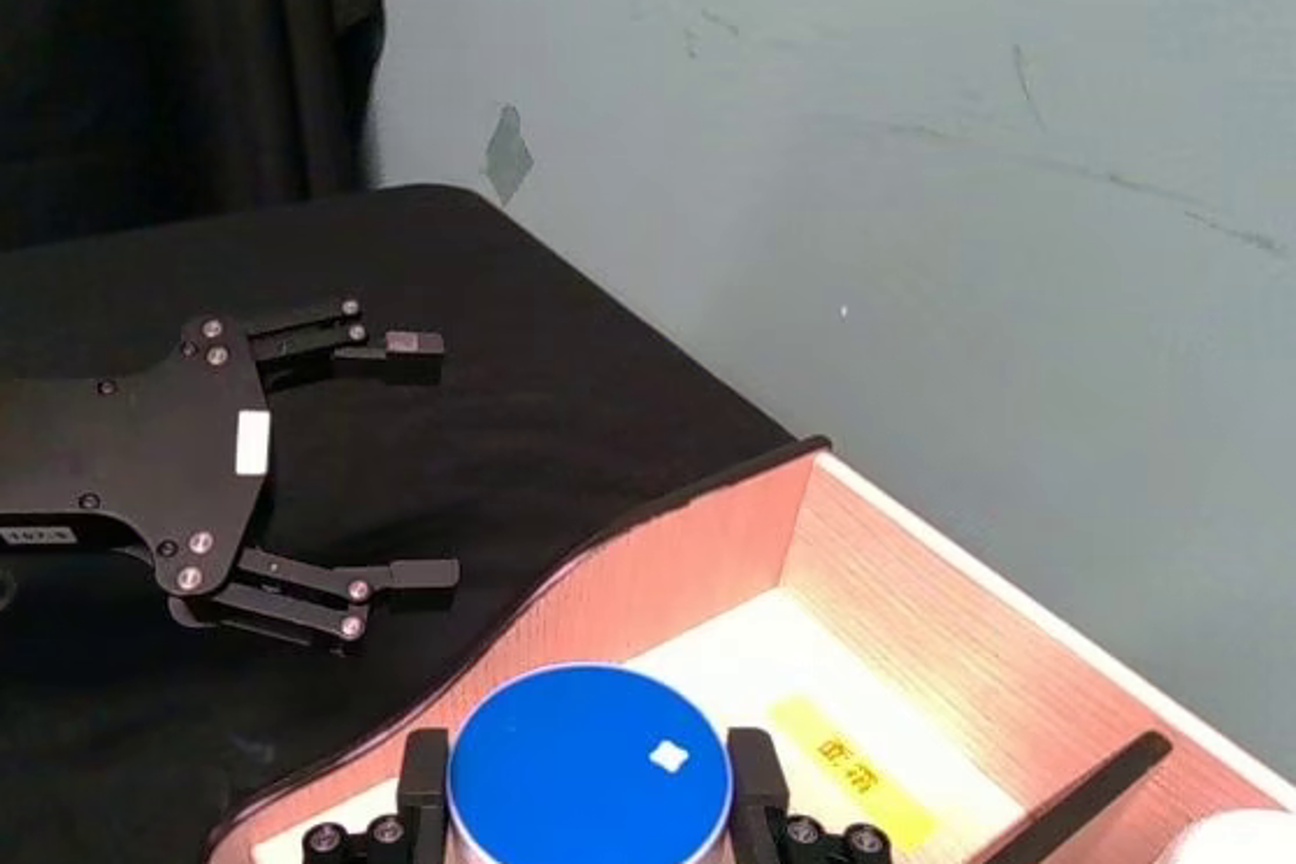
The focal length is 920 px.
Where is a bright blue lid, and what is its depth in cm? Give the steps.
Pixel: (591, 783)
Edge pixels: (449, 776), (730, 776)
Apparent size = 730 - 449 = 281 px
Real size: about 4.6 cm
Distance = focal length * real size / apparent size = 920 * 4.6 / 281 = 15.1 cm
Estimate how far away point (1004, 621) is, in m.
0.22
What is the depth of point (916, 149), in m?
0.39
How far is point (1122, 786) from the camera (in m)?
0.18
